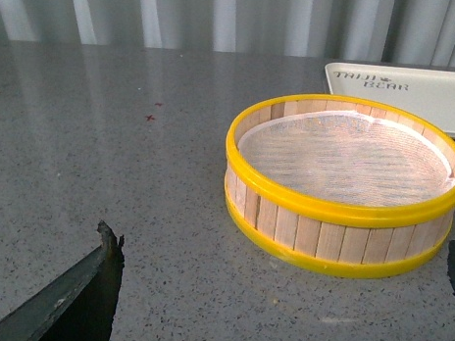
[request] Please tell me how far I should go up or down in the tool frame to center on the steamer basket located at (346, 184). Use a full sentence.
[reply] The gripper's vertical error to the steamer basket located at (346, 184), expressed in its own frame, is 0.12 metres down.
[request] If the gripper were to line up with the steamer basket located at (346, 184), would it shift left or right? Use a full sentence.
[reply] To center on the steamer basket located at (346, 184), the arm must translate right.
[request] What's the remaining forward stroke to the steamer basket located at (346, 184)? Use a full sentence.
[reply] The fingertips would come level with the steamer basket located at (346, 184) after a forward move of 0.23 metres.
